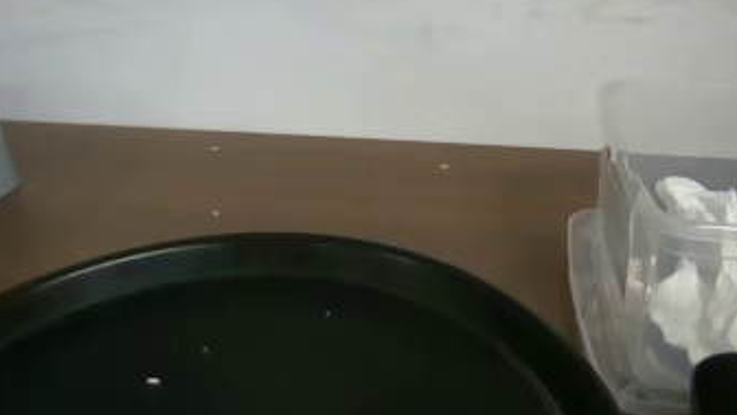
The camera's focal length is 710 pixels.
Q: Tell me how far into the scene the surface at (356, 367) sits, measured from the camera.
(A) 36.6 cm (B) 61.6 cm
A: (A)
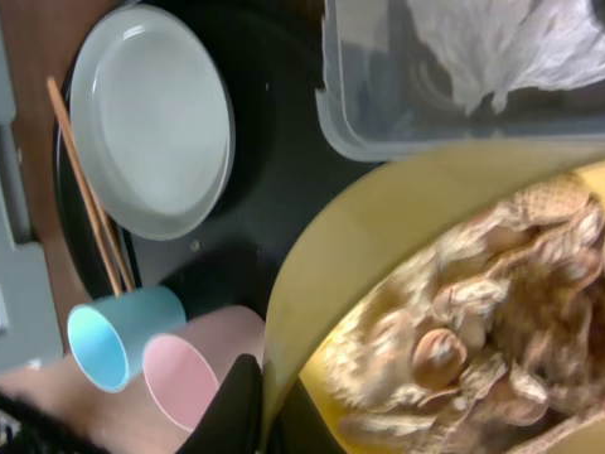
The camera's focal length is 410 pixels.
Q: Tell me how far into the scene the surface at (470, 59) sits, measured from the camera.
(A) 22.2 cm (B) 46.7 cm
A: (A)
